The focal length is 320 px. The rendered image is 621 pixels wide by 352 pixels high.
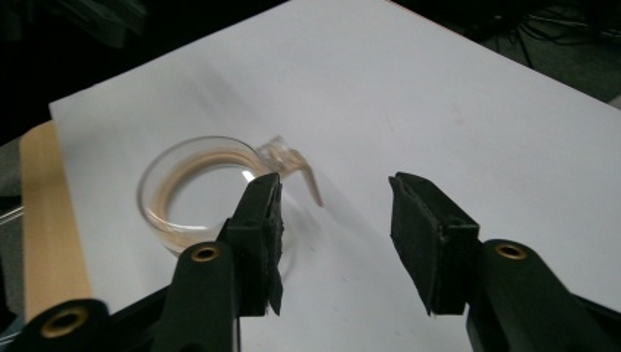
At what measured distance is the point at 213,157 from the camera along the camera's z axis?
0.216 meters

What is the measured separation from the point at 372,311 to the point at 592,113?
30.1cm

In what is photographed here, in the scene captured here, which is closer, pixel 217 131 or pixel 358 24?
pixel 217 131

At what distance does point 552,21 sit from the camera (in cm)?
149.7

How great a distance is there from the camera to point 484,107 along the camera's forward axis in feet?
1.115

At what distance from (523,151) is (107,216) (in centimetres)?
40.8

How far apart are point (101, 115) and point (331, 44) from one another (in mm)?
316

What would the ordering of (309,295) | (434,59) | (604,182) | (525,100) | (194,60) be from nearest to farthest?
1. (309,295)
2. (604,182)
3. (525,100)
4. (434,59)
5. (194,60)

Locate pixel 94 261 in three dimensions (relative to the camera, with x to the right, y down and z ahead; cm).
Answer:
(-19.5, 7.8, 28.6)

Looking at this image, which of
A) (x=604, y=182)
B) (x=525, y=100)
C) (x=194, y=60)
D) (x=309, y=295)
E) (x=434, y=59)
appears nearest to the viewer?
(x=309, y=295)

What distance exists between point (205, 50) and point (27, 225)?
1.009 feet

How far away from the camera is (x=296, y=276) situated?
255 mm

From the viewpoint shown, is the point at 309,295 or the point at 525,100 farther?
the point at 525,100

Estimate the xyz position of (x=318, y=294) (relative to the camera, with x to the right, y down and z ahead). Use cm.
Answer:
(0.7, 9.1, 24.5)

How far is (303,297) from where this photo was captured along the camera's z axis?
9.66 inches

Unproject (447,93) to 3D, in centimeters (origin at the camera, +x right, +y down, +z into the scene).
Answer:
(15.6, -9.3, 35.9)

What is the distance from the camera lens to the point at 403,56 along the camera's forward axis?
0.408m

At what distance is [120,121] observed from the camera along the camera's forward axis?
1.294ft

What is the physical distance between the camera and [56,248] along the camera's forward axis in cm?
31.3

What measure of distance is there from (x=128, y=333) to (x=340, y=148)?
11.06 inches

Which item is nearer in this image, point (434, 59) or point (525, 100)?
point (525, 100)

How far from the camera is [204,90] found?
411 millimetres

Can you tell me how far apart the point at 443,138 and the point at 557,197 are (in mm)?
108
